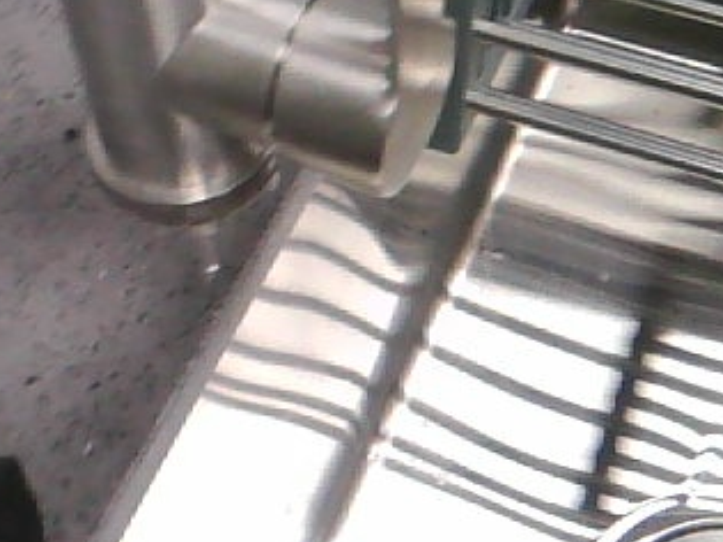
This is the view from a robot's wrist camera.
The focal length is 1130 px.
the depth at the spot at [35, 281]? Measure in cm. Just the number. 27.7
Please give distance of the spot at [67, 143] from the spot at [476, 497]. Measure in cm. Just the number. 24.5
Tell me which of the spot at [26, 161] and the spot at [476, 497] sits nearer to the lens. spot at [26, 161]
